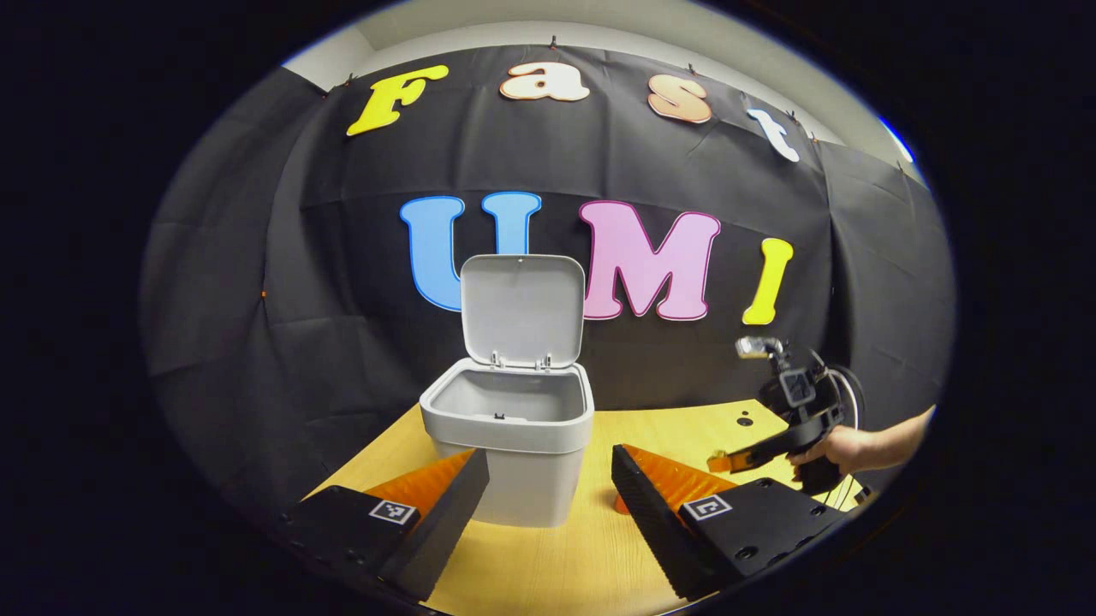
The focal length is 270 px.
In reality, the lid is 20 cm wide.
